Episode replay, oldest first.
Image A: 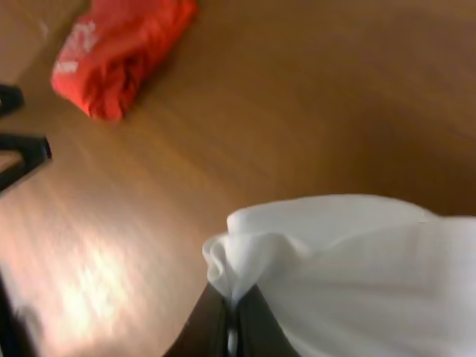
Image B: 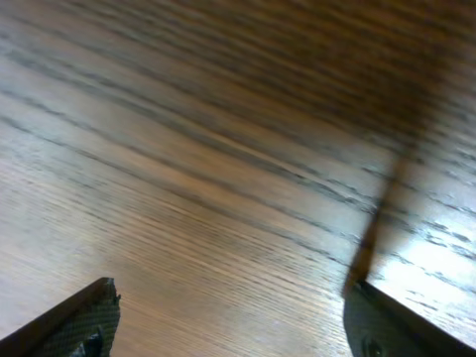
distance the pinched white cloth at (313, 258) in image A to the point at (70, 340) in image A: 302 millimetres
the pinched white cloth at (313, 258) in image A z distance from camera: 273 millimetres
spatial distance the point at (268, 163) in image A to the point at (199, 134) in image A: 108 millimetres
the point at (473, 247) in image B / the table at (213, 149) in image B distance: 70 millimetres
